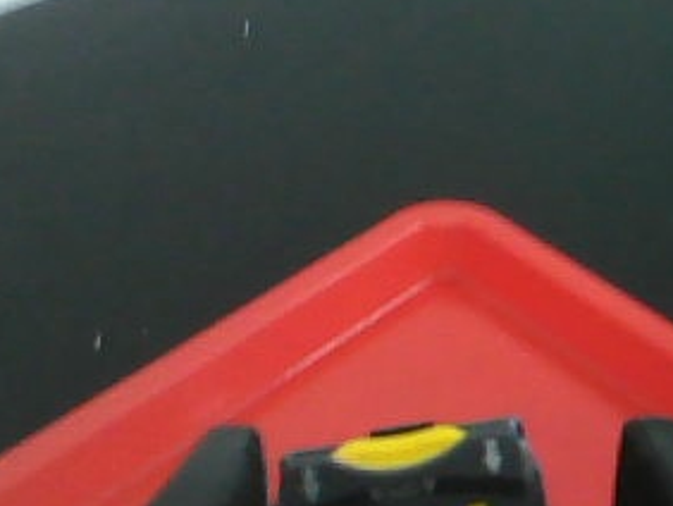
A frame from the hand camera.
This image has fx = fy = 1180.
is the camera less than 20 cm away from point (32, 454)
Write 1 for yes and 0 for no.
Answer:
0
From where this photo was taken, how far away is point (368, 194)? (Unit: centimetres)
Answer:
65.8 cm
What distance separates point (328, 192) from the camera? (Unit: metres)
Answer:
0.667 m
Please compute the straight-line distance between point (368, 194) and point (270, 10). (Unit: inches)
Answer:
9.0 in
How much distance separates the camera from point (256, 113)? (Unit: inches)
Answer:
28.9 in
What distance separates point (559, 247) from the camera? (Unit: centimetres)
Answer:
60.1 cm
